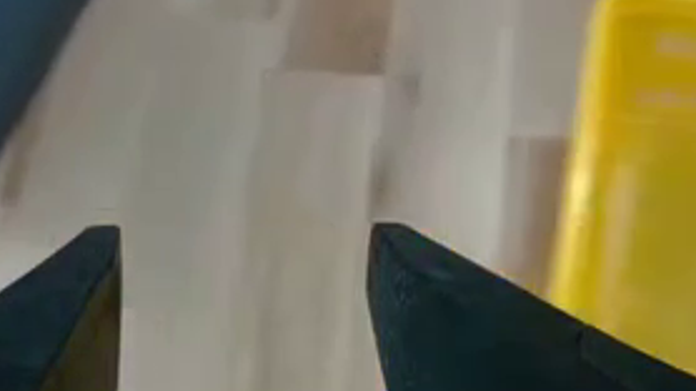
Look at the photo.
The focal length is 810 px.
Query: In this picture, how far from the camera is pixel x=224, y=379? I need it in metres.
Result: 0.276 metres or so.
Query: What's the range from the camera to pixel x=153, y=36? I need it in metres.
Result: About 0.319 metres.
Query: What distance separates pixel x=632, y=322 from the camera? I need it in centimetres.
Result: 27.2 centimetres from the camera.
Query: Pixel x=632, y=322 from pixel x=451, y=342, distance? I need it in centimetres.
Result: 20.1 centimetres or so.
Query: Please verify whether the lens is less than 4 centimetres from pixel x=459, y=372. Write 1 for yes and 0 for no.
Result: 0
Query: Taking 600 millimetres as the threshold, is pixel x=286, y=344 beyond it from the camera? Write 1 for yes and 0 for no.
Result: 0
